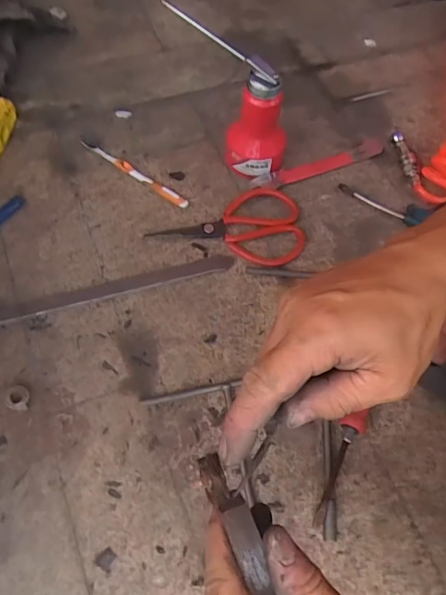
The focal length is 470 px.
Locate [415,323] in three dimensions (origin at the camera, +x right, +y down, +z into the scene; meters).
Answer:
(0.092, 0.013, 0.224)

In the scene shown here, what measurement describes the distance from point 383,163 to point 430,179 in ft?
0.22

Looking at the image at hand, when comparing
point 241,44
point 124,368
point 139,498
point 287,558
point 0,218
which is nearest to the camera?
point 287,558

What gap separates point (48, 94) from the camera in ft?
2.13

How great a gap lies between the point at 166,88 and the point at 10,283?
1.140 ft

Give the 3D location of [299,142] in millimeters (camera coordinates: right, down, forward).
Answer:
(105, -213, 647)

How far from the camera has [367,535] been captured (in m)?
0.44

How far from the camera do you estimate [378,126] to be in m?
0.67

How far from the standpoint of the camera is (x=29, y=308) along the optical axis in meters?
0.52

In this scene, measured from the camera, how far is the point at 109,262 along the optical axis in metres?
0.55

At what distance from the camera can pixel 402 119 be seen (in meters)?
0.68

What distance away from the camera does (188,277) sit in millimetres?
552

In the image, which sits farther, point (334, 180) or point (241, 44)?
point (241, 44)

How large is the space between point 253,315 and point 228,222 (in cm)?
12.7

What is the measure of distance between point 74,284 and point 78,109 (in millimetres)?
270

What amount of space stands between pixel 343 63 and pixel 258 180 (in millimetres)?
261

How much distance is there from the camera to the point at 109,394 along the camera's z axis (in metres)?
0.49

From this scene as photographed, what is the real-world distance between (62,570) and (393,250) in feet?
1.29

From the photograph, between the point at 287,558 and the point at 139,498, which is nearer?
the point at 287,558

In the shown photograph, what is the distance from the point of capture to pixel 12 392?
0.47 metres

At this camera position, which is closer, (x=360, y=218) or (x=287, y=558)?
(x=287, y=558)

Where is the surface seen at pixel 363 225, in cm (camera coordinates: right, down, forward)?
(18.0, -9.2, 60.0)

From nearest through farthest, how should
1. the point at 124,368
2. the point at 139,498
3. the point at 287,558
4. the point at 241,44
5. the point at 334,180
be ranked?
the point at 287,558 → the point at 139,498 → the point at 124,368 → the point at 334,180 → the point at 241,44
